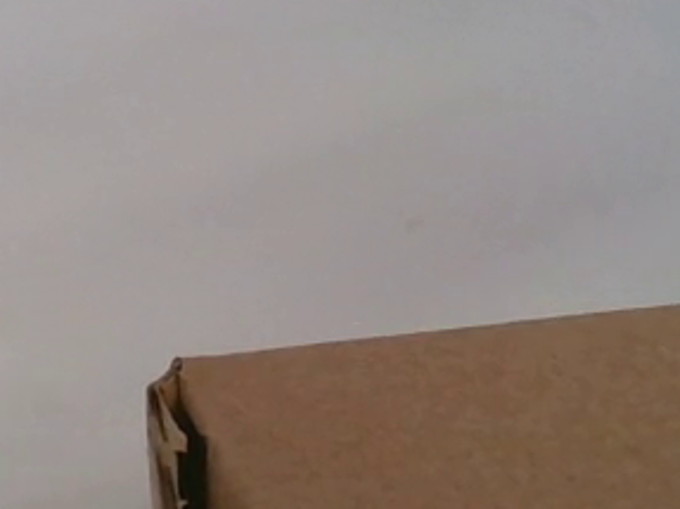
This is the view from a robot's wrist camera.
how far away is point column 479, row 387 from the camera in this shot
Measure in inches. 3.7 in
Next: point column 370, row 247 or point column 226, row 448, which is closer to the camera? point column 226, row 448
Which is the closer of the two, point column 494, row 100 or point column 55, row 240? point column 55, row 240
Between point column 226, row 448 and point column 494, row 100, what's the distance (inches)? 13.3 in
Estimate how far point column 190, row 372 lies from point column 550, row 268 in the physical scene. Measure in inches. 9.1 in
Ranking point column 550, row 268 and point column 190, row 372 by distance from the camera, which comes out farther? point column 550, row 268
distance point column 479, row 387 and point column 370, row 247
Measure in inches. 8.1 in
